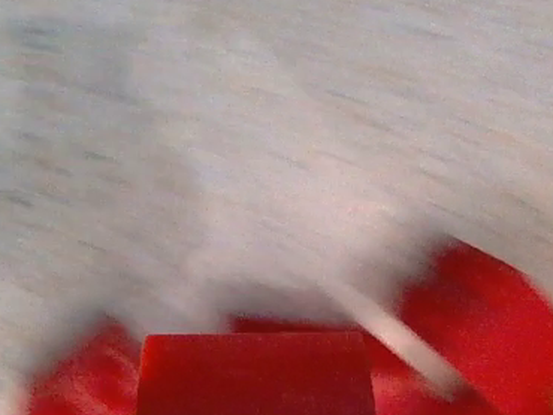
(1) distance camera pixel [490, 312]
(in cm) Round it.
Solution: 15 cm
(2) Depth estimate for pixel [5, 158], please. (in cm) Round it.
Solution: 14 cm
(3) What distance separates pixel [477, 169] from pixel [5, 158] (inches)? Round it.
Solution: 5 in
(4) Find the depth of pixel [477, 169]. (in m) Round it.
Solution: 0.18 m
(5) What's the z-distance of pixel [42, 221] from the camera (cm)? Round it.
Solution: 14 cm
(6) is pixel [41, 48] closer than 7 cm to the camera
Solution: No
